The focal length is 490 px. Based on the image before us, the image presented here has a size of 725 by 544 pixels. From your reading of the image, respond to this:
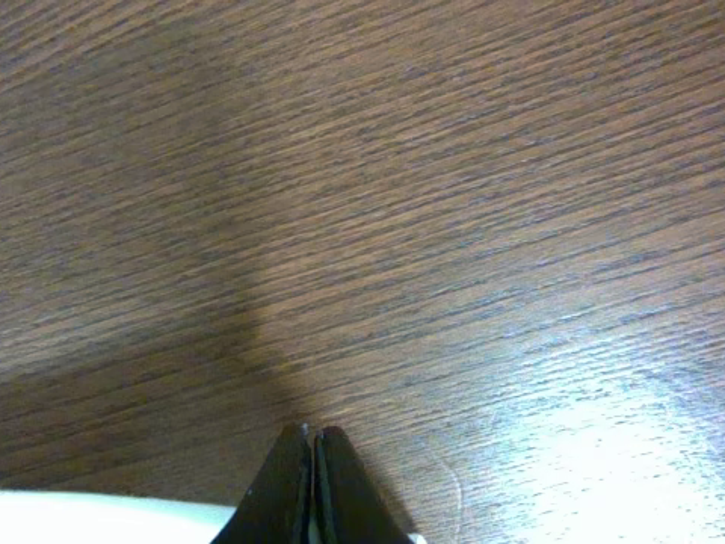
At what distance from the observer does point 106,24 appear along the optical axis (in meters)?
0.112

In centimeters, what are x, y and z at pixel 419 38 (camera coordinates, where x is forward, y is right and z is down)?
(11.4, 1.3, -5.4)

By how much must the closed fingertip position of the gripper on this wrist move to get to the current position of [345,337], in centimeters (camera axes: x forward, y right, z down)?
(3.2, 0.6, -1.8)

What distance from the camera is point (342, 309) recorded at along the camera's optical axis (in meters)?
0.125

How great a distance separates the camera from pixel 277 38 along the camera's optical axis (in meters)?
0.113

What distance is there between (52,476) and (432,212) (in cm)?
12.9

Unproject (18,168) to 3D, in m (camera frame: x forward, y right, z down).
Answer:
(0.117, -0.088, -0.027)

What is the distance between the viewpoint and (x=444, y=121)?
118 mm

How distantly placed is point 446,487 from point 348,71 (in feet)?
0.359

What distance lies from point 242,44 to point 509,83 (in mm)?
63

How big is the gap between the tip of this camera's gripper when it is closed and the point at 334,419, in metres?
0.036

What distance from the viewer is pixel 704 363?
0.423 ft

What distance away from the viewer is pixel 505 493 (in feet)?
0.441

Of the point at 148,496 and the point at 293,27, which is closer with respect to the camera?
the point at 293,27

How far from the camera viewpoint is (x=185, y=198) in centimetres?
11.9

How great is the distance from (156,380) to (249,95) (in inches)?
3.07

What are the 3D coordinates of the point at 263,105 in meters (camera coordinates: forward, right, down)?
(0.116, -0.024, -0.040)

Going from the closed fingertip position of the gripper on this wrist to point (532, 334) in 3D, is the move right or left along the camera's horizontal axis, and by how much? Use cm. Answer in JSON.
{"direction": "right", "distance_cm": 5.2}

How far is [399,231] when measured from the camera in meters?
0.122

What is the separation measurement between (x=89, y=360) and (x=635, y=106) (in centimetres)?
15.0

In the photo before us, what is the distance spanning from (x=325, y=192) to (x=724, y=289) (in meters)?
0.098

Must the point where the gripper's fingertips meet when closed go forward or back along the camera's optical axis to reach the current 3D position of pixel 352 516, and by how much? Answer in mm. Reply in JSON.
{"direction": "back", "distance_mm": 34}

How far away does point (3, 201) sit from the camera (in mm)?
118
